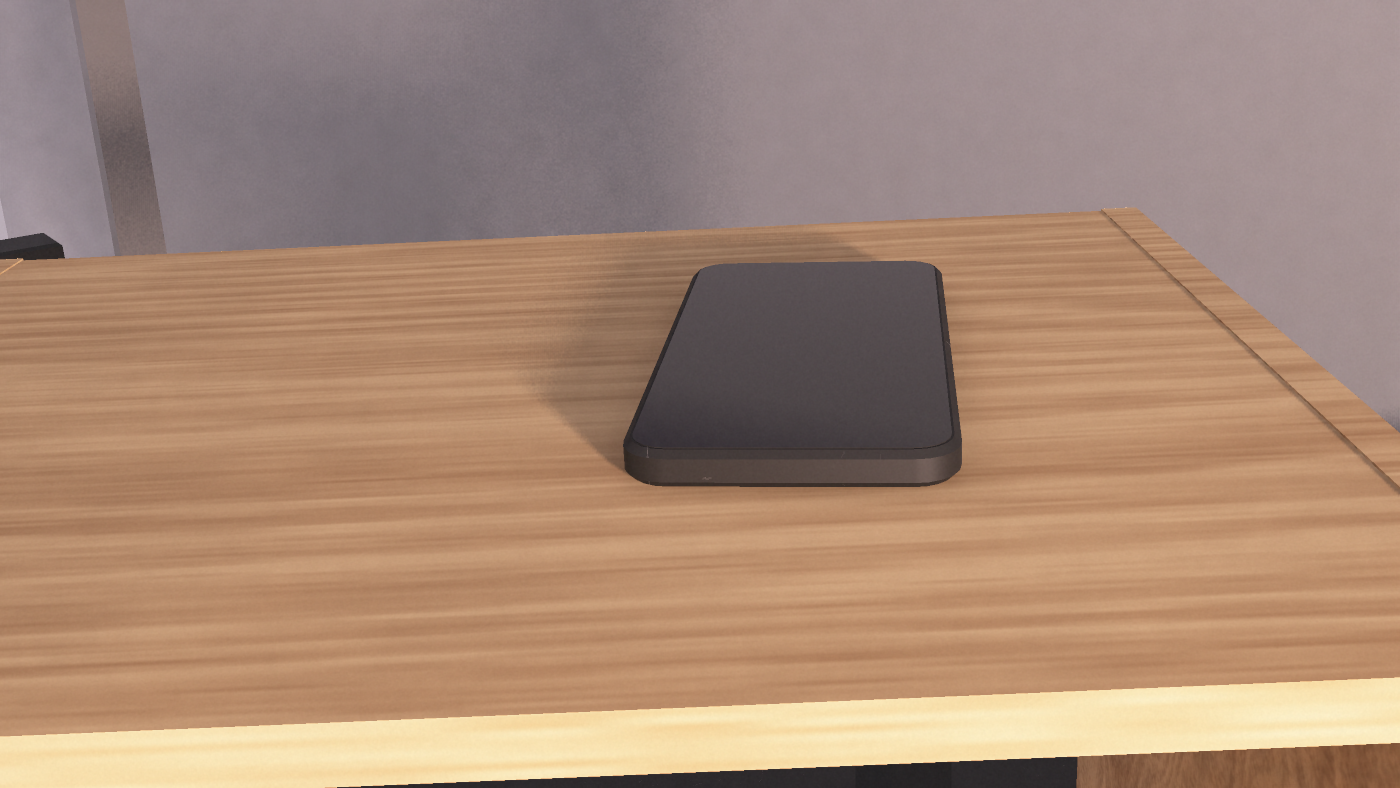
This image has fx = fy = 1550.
1. Depth of the surface at x=628, y=167 from the viewer? Reply in plain English.
It's roughly 3.41 m from the lens.
2. Quick check: how far is the phone at x=802, y=380 from the surface at x=1132, y=133? Reply in plain English.
Around 2.58 m, point to point.
3. Answer this for the image: the phone at x=802, y=380 closer to the camera than the surface at x=717, y=254? True or false?
True.
4. Can you tell how far the surface at x=1132, y=133 is from the camera? Reply in plain English.
It's about 2.77 m away.
5. I want to know how far the surface at x=98, y=102 is from the camera. Reply in plain English.
Roughly 2.01 m from the viewpoint.
6. Please tell me the depth of the surface at x=1116, y=46 as seen from the camera. Reply in plain English.
2.74 m or so.
7. Which is at less depth: the surface at x=855, y=556 or the surface at x=623, y=394? Reply in plain English.
the surface at x=855, y=556
8. Please give distance of the surface at x=628, y=167 from the surface at x=855, y=556. Reply in plain English.
Roughly 3.18 m.
